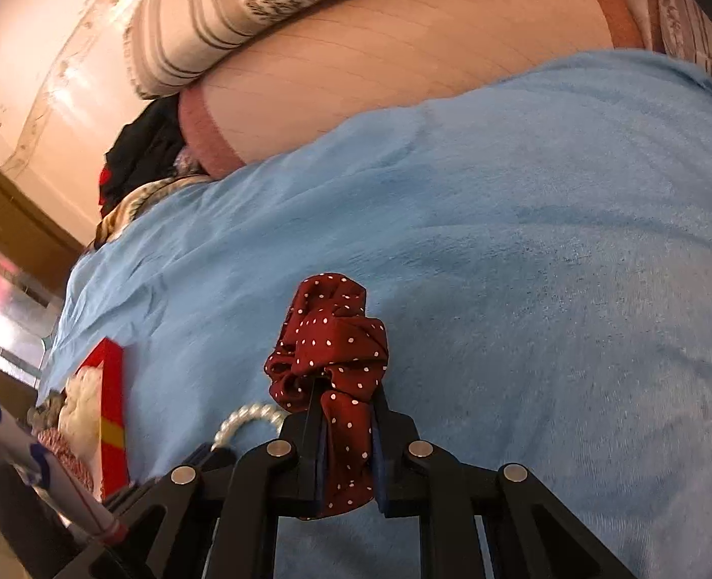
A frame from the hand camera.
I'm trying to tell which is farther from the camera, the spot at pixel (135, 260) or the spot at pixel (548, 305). The spot at pixel (135, 260)
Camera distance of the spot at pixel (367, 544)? 11.3 cm
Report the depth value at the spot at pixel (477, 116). 25.9 cm
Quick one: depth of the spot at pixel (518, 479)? 5.8 cm
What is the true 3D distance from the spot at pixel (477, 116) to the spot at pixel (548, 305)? 21.7 cm
